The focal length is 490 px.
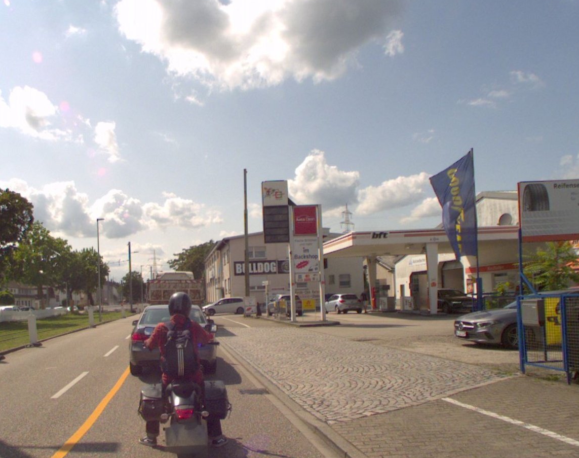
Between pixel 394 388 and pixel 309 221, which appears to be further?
pixel 309 221

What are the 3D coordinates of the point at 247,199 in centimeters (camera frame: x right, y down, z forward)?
(-344, -215, 3778)

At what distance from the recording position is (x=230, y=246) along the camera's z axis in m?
49.9

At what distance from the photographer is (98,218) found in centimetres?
3962

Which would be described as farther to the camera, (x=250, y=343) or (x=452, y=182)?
(x=452, y=182)

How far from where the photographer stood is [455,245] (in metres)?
17.9

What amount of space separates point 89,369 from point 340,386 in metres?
5.65

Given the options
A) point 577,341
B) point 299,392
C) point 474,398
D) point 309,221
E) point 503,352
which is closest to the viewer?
point 474,398

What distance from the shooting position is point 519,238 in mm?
9452

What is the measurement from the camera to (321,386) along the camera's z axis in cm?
831

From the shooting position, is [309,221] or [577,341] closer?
[577,341]

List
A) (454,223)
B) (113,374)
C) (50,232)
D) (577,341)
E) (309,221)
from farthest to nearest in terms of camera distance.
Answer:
(50,232) > (309,221) > (454,223) > (113,374) > (577,341)

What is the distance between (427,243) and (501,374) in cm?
2297

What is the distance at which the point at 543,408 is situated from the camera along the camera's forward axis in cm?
651

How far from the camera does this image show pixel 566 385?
7994mm

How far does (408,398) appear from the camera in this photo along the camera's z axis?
7206 millimetres

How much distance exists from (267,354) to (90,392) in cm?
606

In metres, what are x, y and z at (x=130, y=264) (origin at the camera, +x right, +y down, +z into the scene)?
(-22.72, 4.66, 66.86)

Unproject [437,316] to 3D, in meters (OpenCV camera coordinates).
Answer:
(7.78, 4.94, 29.74)

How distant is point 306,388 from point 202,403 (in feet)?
13.2

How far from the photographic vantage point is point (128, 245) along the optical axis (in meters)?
67.0

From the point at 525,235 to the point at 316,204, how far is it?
1778cm

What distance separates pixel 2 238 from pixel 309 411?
3754 centimetres
